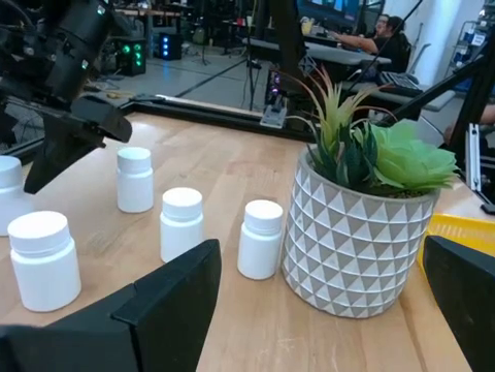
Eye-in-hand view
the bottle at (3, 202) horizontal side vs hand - left
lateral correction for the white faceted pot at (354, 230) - right: 4 cm
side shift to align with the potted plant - right: 5 cm
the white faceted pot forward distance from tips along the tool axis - 14 cm
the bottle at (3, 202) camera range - 31 cm
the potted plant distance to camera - 26 cm
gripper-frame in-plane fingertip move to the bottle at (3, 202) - left: 28 cm and down: 6 cm
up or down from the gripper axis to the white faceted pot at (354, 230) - down
